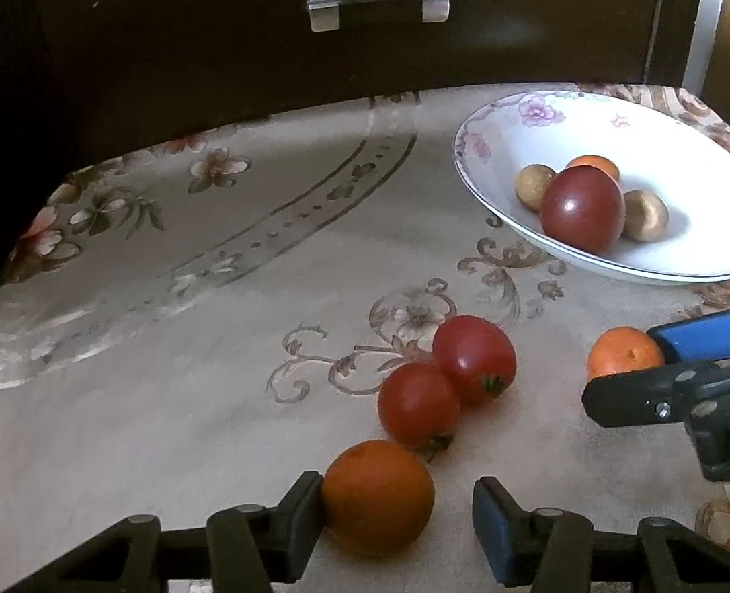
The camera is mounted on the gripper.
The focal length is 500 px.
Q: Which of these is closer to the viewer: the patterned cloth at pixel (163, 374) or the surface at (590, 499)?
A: The surface at (590, 499) is the nearer one.
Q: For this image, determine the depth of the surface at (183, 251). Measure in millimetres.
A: Approximately 243 mm.
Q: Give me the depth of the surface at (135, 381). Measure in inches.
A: Looks like 7.3 in.
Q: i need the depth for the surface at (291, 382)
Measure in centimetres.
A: About 18.3 cm from the camera.
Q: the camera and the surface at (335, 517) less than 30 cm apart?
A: yep
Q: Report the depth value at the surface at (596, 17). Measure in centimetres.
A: Roughly 29.4 cm from the viewpoint.
